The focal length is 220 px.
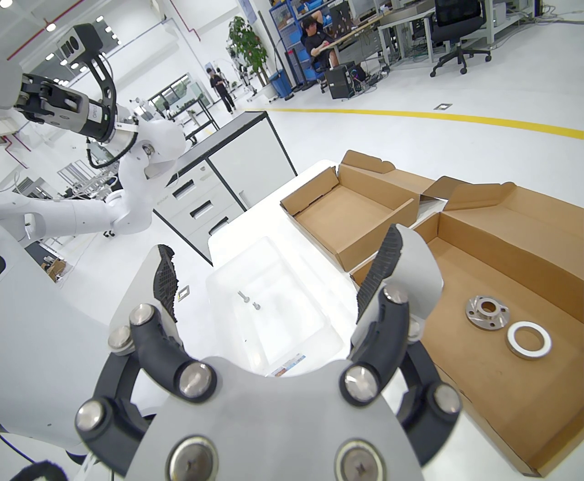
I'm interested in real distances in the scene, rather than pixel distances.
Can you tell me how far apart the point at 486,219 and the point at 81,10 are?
6690mm

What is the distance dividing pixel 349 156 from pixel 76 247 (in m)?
5.70

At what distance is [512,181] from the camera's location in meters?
1.19

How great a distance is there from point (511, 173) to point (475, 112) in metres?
0.91

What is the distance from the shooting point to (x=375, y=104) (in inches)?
109.05

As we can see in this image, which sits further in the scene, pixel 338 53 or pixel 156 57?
pixel 156 57

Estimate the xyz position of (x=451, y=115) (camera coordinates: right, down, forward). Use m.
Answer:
(1.582, -1.058, 1.881)

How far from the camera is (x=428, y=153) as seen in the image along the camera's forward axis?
5.591 feet

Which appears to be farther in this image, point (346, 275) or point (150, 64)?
point (150, 64)

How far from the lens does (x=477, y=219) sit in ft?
1.24

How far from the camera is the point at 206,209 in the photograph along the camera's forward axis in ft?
4.01

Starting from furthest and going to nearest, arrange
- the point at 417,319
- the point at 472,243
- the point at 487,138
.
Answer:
the point at 487,138 → the point at 472,243 → the point at 417,319

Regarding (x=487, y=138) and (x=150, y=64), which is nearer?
(x=487, y=138)

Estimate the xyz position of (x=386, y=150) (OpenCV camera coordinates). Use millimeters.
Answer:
(996, -758, 1999)

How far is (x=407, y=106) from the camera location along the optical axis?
2.36 metres

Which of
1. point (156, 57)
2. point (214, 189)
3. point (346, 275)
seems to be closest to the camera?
point (346, 275)

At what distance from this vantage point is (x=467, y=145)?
1.55m

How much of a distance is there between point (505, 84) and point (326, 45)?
2.63 m

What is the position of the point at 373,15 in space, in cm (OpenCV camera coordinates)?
(151.9, -347.5, 324.1)

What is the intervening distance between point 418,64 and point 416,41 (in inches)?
33.83

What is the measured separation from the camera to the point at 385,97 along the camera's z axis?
2.78m

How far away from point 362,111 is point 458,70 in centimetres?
119.8

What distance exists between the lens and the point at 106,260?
333.3cm
